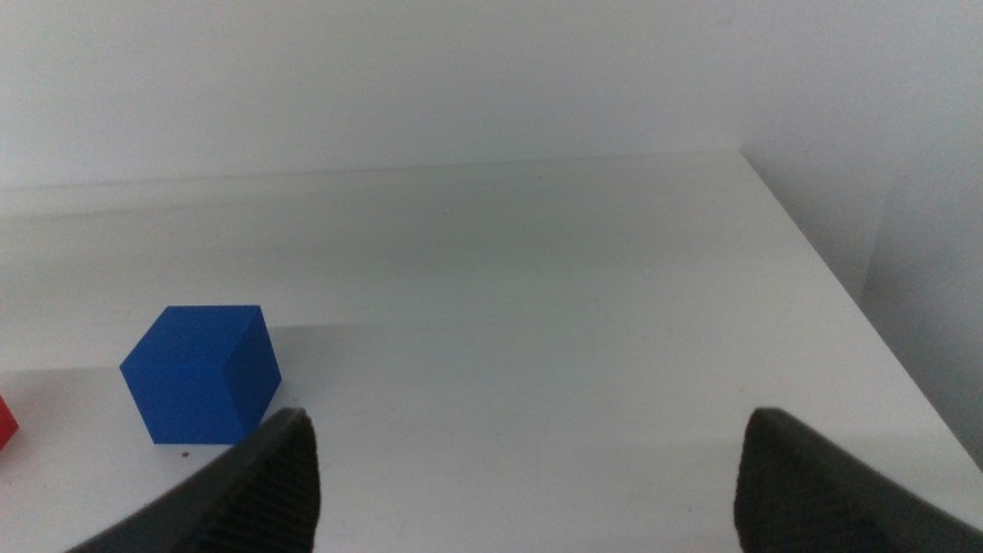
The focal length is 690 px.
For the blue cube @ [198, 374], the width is eight centimetres.
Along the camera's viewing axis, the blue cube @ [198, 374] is thirty-two centimetres out.
